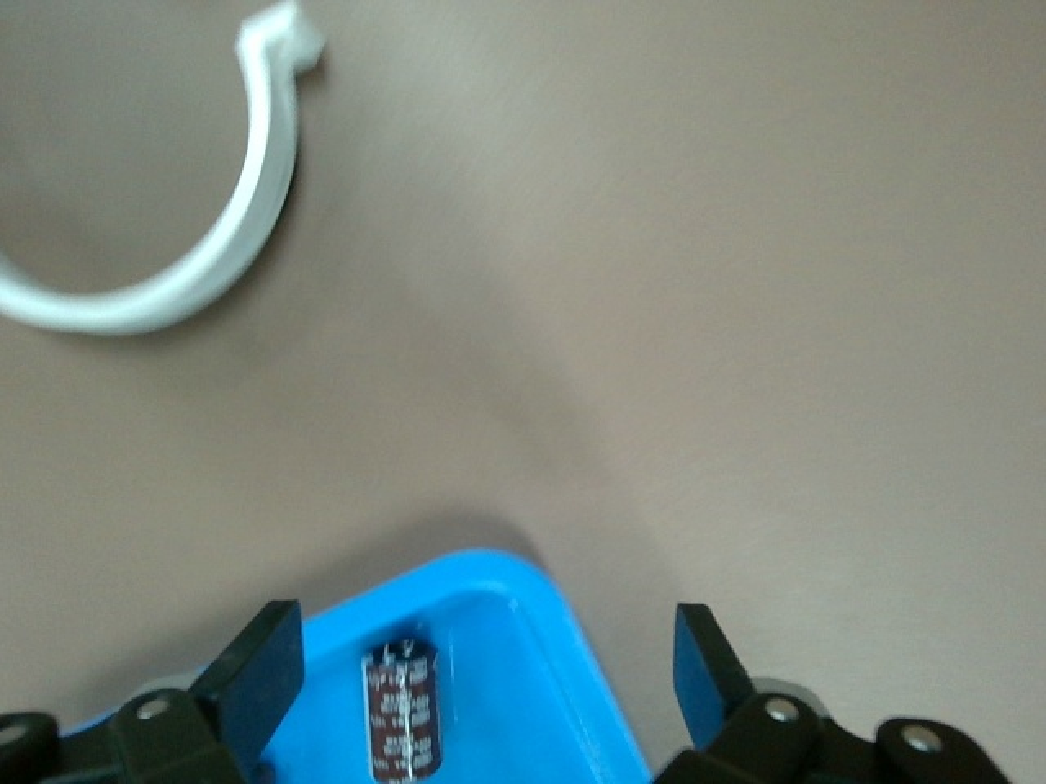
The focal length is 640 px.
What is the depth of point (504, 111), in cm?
26.0
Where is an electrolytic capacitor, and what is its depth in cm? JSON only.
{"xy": [401, 711], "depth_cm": 23.6}
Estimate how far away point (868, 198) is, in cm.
24.9
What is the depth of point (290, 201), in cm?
26.7
